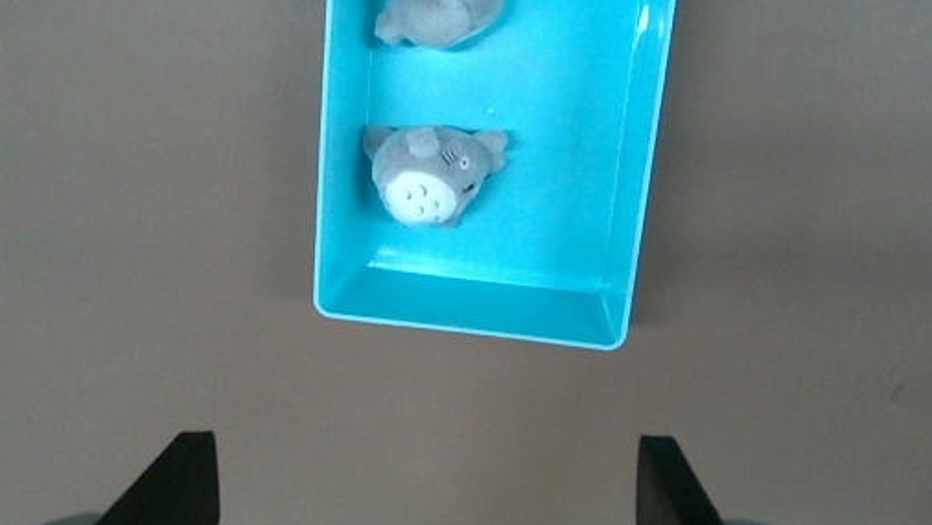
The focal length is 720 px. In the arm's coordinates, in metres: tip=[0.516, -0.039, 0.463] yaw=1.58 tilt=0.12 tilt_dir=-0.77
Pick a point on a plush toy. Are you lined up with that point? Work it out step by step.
Plush toy: at (431, 170)
Going straight down, the gripper lands at: (507, 182)
Error right in the picture ≈ -0.056 m
Error up in the picture ≈ 0.021 m
Picture right, in the arm's axes = (cos(yaw), sin(yaw)) = (cos(1.58), sin(1.58)) = (-0.009, 1.000)
Picture up, in the arm's axes = (-sin(yaw), cos(yaw)) = (-1.000, -0.009)
Move = error right × picture right + error up × picture up = -0.056 × (-0.009, 1.000) + 0.021 × (-1.000, -0.009) = (-0.020, -0.056) m
Goal = tip + move = (0.516, -0.039) + (-0.020, -0.056) = (0.496, -0.095) m
Length of the move = √((-0.020)² + (-0.056)²) = 0.059 m
Lined up (within 0.02 m)? 0.059 ≥ 0.02, so no
